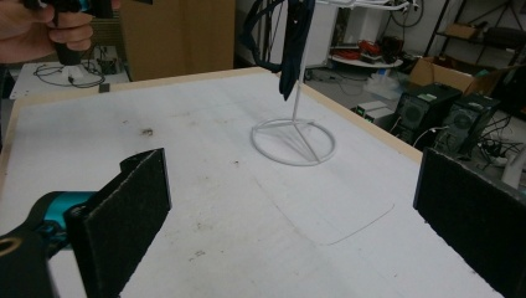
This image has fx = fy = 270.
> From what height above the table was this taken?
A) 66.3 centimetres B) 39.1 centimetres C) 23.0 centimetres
C) 23.0 centimetres
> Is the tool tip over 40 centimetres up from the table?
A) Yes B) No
B) No
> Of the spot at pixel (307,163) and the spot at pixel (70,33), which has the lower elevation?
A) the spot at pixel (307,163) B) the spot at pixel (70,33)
A) the spot at pixel (307,163)
